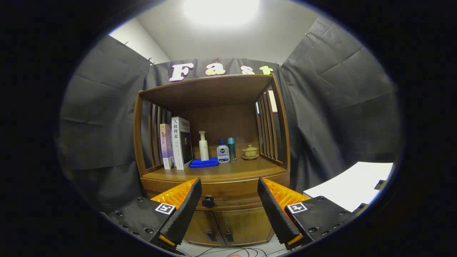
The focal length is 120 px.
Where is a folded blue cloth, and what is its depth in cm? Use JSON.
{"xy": [204, 163], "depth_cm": 51.1}
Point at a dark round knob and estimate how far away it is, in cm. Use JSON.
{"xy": [208, 202], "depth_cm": 28.7}
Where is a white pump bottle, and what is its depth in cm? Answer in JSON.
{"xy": [203, 146], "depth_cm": 57.7}
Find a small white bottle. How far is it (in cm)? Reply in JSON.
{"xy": [223, 152], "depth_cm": 56.4}
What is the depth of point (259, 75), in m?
0.37
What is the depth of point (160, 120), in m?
0.53
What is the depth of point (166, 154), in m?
0.46
